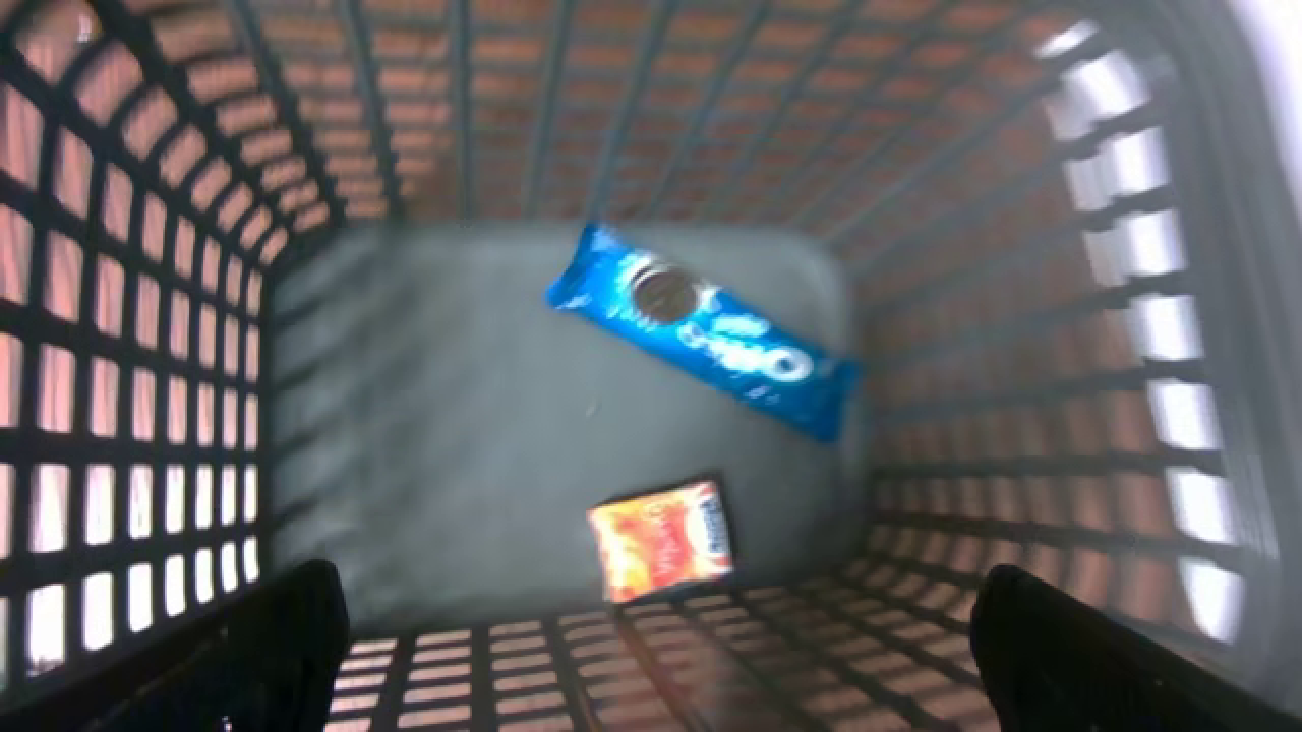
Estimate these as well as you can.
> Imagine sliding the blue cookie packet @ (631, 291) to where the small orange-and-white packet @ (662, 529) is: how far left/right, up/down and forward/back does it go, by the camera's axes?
Right: 1.8 centimeters, down: 13.6 centimeters, back: 2.7 centimeters
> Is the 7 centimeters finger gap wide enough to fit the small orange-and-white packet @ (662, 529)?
Yes
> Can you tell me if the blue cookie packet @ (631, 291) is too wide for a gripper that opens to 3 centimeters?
Yes
